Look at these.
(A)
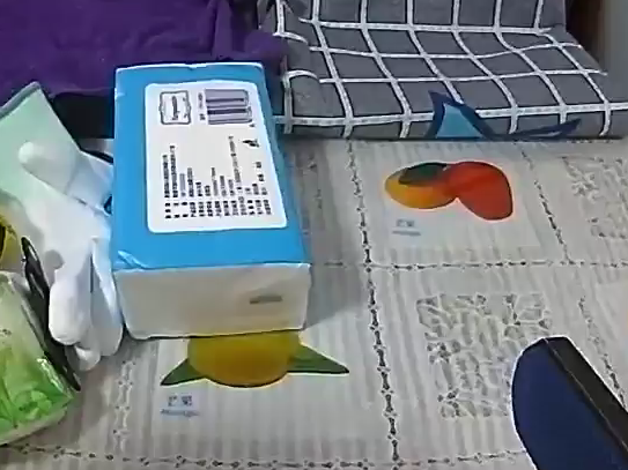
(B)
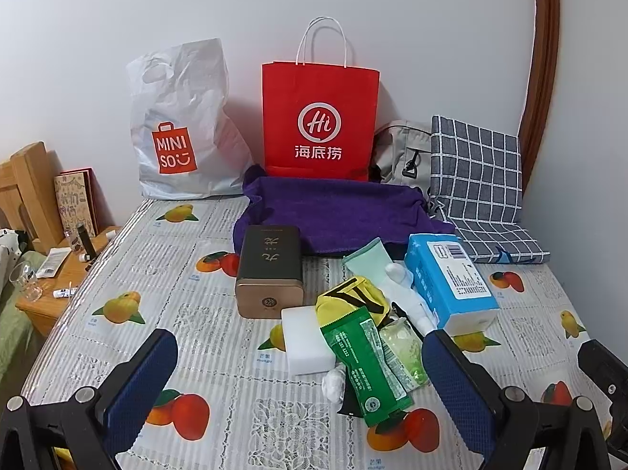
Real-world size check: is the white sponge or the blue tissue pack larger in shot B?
the blue tissue pack
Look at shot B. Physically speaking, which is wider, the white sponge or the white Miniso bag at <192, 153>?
the white Miniso bag
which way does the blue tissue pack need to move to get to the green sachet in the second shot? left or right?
left
